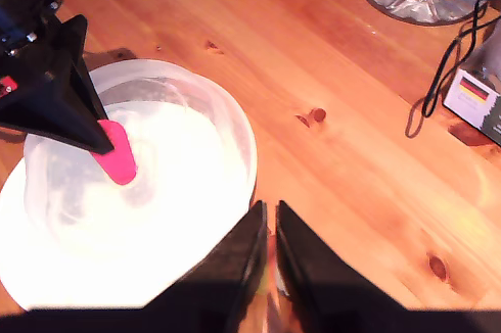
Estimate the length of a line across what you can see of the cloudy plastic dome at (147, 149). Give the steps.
True size: about 18.8 cm
Edges: (25, 199), (242, 112)
Apparent size = sqrt((242 - 25)^2 + (199 - 112)^2) = 234 px
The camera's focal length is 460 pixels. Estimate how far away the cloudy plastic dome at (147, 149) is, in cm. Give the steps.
Depth = focal length * true size / apparent size = 460 * 18.8 / 234 = 37.0 cm
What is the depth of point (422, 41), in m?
0.505
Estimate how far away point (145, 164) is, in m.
0.393
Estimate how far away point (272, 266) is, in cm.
11.9
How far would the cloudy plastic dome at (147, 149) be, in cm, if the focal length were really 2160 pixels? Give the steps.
Depth = focal length * true size / apparent size = 2160 * 18.8 / 234 = 173.5 cm
